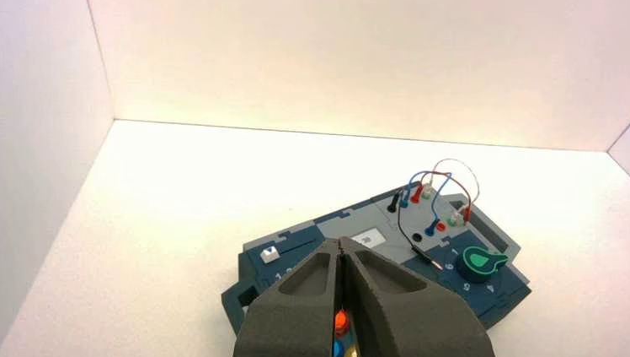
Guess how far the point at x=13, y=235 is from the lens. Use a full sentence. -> From the lens, the point at x=13, y=235 is about 0.417 m away.
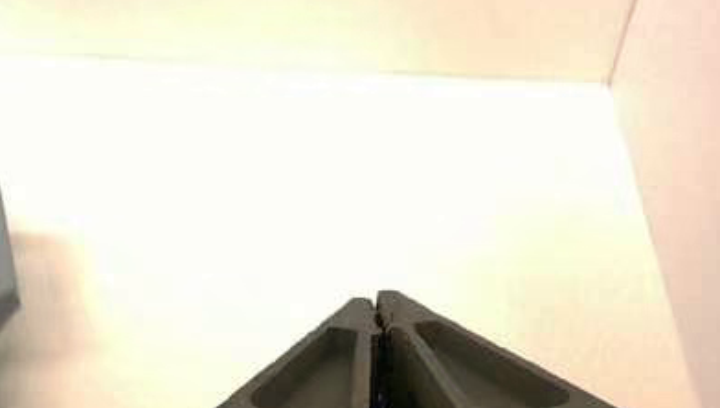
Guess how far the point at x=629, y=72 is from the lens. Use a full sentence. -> From the lens, the point at x=629, y=72 is about 0.733 m away.
